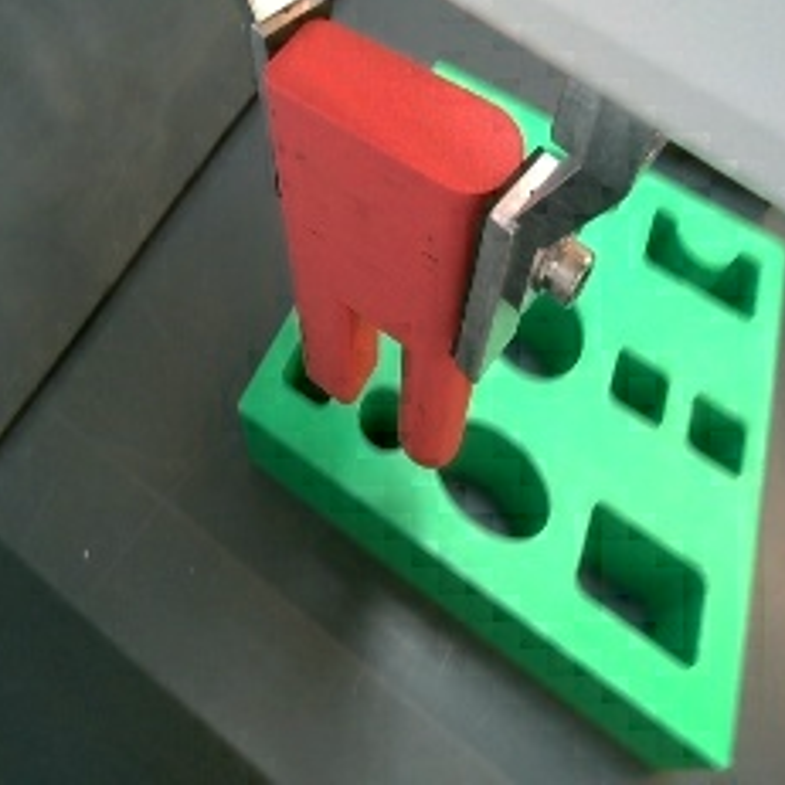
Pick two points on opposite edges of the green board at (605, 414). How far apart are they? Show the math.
Actual span ≈ 24.8 cm
Endpoints: (453, 614), (750, 226)
Span in pixels = √((750 − 453)² + (614 − 226)²) = 489 px
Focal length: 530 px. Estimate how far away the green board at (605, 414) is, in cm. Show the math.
Distance = focal length × actual span ÷ span in pixels = 530 × 24.8 ÷ 489 = 26.9 cm
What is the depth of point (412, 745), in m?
0.24
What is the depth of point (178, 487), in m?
0.29
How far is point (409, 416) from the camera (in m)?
0.18
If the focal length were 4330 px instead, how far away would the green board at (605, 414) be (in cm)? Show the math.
Distance = focal length × actual span ÷ span in pixels = 4330 × 24.8 ÷ 489 = 219.6 cm
